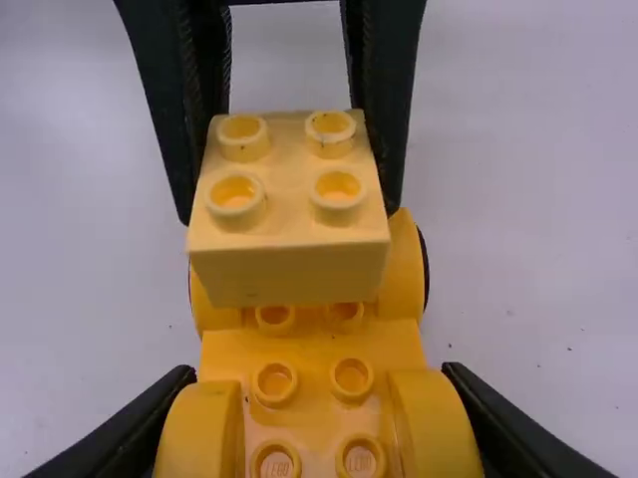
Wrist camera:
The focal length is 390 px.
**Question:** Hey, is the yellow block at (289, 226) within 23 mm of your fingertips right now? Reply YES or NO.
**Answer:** NO.

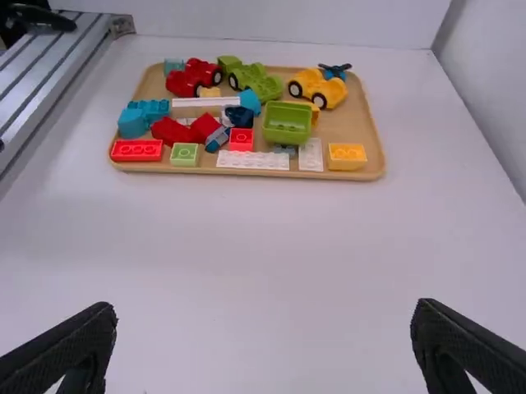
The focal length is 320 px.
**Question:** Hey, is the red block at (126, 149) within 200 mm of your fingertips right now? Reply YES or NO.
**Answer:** NO.

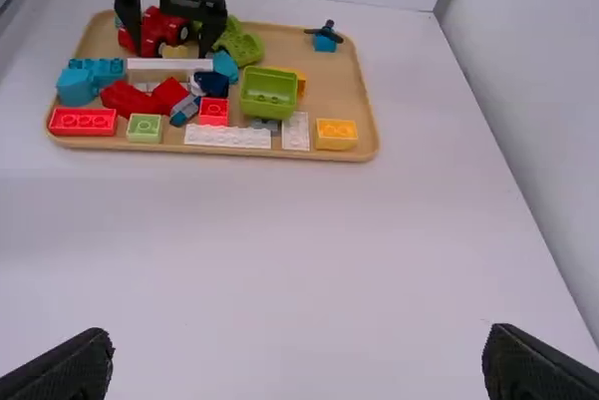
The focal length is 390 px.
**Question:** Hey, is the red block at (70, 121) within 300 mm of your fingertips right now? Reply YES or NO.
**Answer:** NO.

